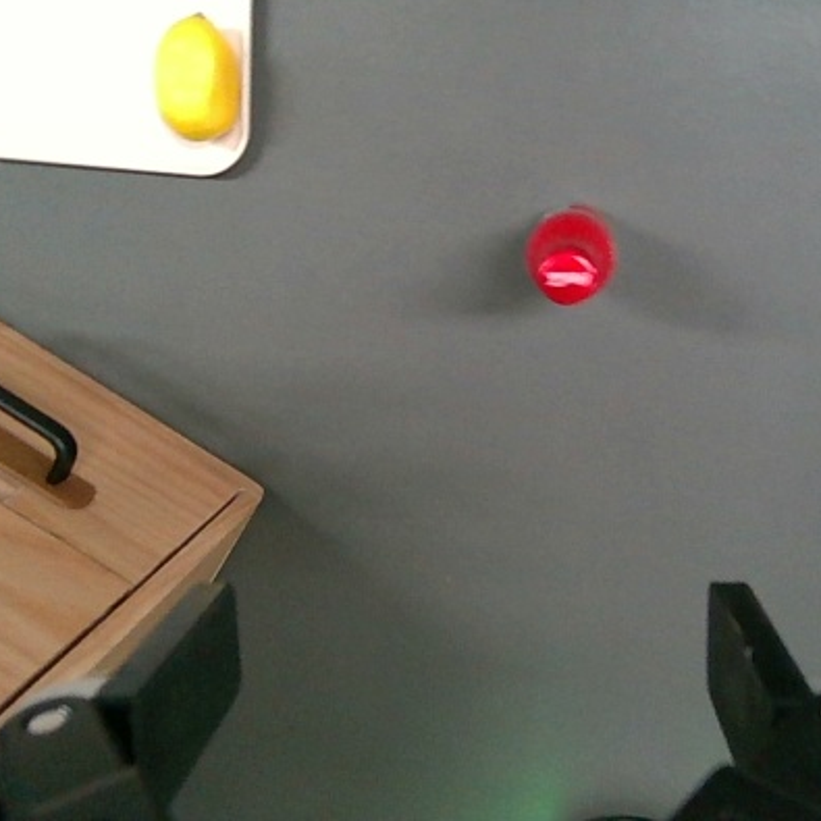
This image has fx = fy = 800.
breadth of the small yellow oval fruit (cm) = 5.3
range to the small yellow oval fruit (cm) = 52.4
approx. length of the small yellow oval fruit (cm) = 8.3
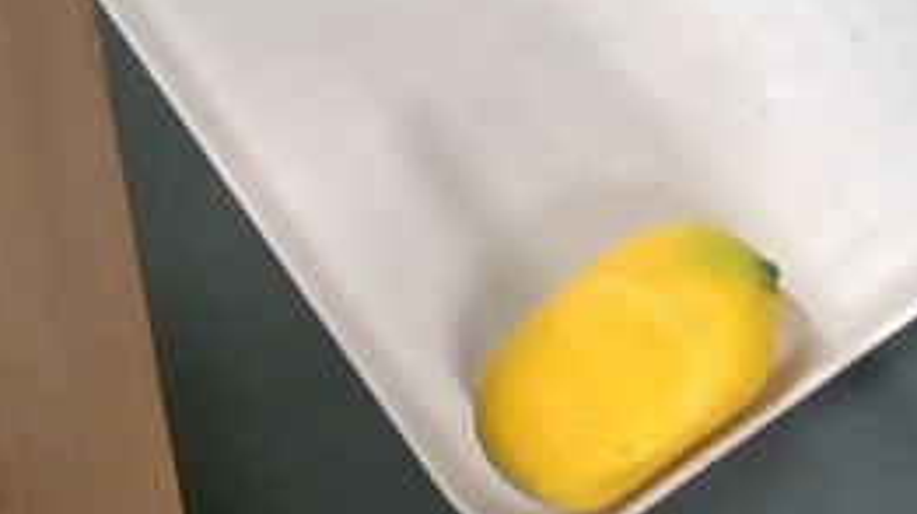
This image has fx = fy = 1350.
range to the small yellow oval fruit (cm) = 30.3
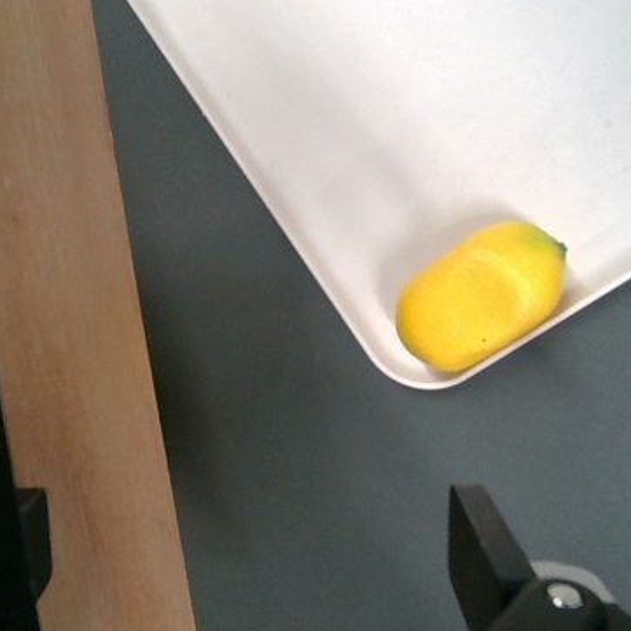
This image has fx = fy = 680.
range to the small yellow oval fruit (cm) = 28.7
